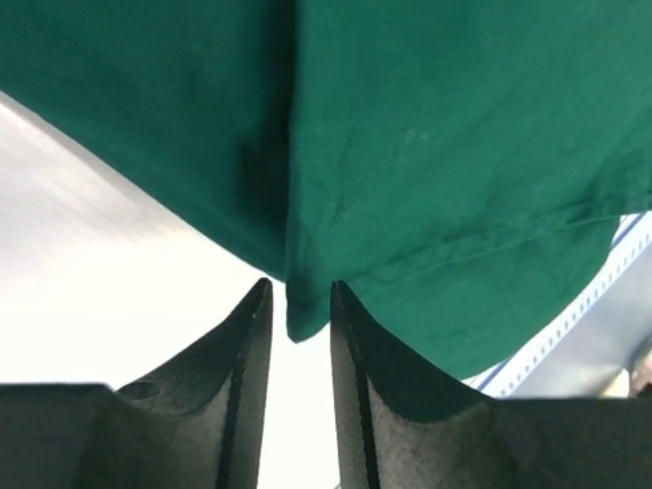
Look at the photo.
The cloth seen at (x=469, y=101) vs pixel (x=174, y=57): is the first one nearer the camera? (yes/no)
No
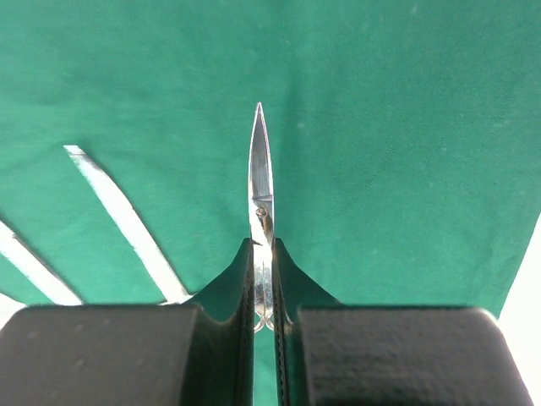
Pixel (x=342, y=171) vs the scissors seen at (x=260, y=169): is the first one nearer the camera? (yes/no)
No
